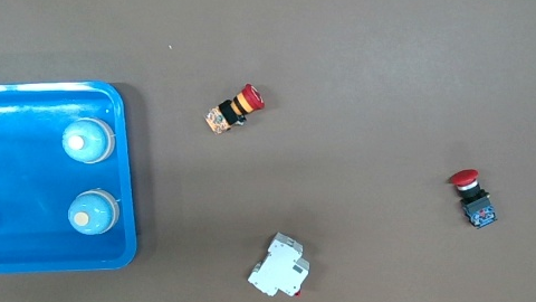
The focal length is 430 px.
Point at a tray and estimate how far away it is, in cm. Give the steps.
Location: (27, 185)
Edges: (48, 84), (54, 270)
Size in the image = √((54 - 48)² + (270 - 84)²) = 186 px
Real size ≈ 26.1 cm
Depth = focal length × real size / size in the image = 430 × 26.1 / 186 = 60.3 cm
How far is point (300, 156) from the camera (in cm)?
62.1
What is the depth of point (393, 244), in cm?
63.7
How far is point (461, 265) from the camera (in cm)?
64.1
